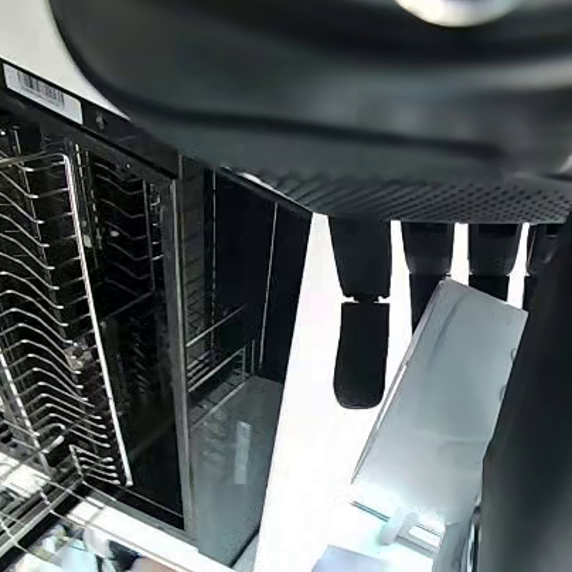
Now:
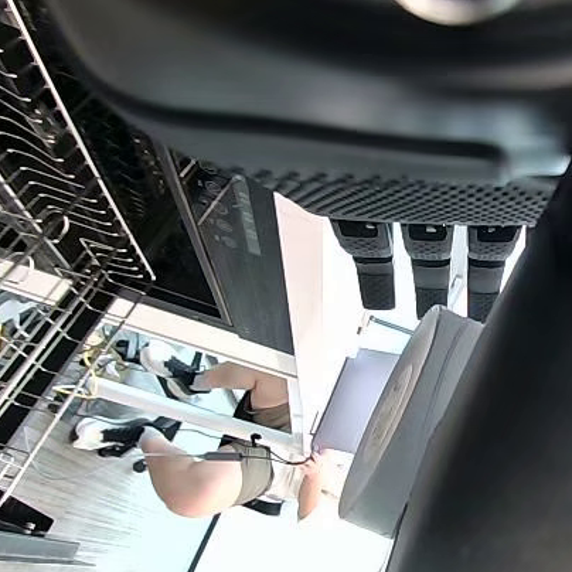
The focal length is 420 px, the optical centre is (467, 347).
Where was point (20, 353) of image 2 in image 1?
out of view
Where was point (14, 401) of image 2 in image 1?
out of view
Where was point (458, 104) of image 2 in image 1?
on the gripper
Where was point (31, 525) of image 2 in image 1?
out of view
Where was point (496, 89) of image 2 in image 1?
on the gripper
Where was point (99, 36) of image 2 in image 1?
on the gripper
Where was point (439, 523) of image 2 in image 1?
on the gripper
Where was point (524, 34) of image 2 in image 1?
on the gripper
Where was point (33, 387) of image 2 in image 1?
out of view
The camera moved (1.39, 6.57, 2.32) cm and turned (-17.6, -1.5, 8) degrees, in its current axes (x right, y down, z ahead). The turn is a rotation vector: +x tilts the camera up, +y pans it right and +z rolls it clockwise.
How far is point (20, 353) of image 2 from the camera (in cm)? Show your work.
In image 1: out of view, so can't triangulate
Depth ≈ 49.5 cm
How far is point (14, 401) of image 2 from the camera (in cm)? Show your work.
In image 1: out of view, so can't triangulate
Depth ≈ 49.1 cm
